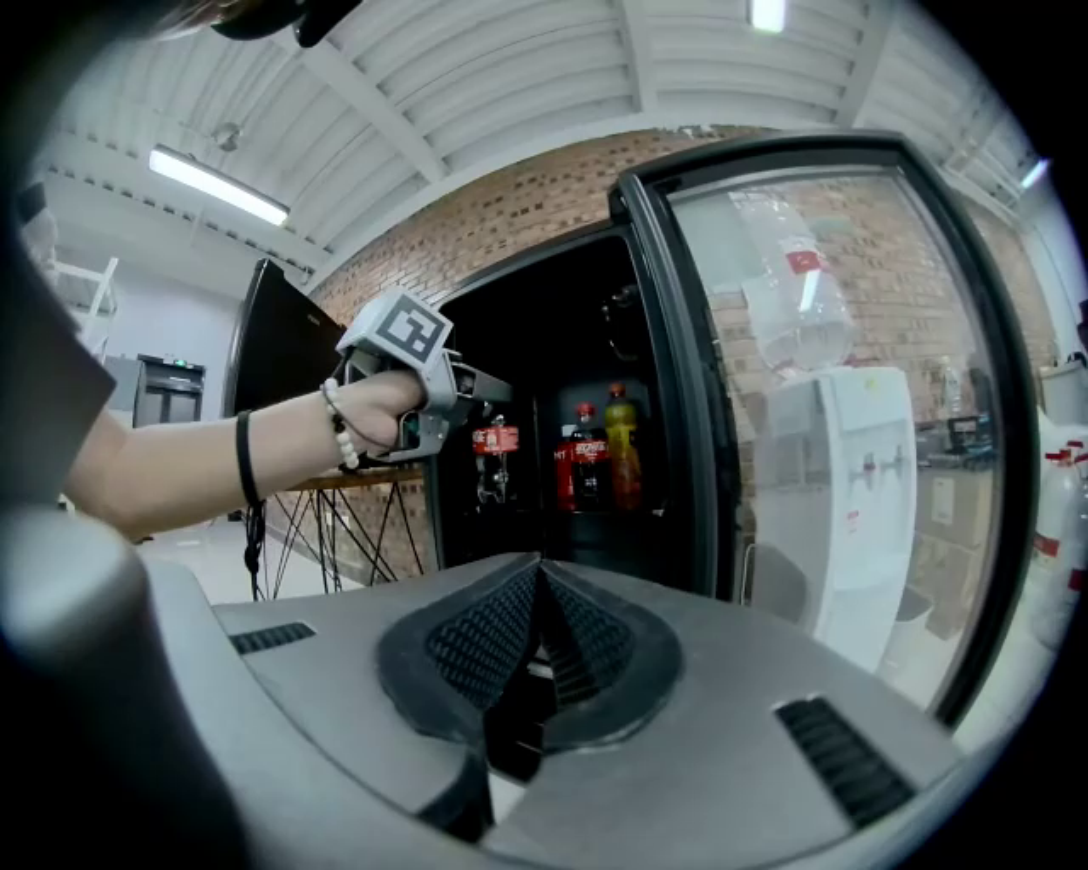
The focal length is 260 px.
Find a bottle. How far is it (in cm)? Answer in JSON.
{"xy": [590, 463], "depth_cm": 41.7}
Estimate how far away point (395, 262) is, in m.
1.494
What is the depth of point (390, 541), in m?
1.324
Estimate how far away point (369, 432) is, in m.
0.209
